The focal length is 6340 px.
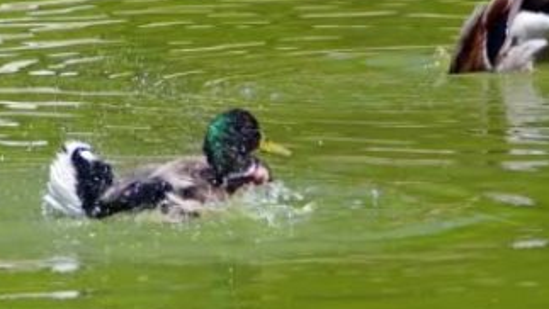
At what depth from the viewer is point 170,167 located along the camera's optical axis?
25.0 meters

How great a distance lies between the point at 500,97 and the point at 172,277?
29.5ft

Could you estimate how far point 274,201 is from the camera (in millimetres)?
25408

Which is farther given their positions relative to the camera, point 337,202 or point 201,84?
point 201,84

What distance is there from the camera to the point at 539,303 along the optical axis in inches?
872

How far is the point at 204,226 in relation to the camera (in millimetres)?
24769

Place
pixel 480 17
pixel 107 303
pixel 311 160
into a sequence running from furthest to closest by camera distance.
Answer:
pixel 480 17 > pixel 311 160 > pixel 107 303

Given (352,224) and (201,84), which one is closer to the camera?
(352,224)

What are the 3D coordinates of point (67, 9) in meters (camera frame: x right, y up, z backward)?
(-1.24, 0.87, -38.03)

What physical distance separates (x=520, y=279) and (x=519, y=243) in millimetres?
1270

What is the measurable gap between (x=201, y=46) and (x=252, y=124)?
380 inches

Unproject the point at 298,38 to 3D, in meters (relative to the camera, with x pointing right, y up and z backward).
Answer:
(0.13, 0.65, -35.18)

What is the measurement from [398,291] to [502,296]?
1.20ft

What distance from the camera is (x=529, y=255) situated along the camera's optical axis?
2373cm

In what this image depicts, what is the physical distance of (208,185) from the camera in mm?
24971

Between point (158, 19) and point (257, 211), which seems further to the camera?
point (158, 19)

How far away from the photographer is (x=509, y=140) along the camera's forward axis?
29044 mm

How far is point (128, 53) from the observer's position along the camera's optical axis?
113 ft

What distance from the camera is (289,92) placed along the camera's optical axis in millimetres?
31795

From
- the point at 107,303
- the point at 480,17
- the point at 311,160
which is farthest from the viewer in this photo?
the point at 480,17

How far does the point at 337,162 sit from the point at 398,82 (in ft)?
15.5

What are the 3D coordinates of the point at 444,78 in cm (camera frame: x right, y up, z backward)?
(88, 39, -3284)

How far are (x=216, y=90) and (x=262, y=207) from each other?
671 cm
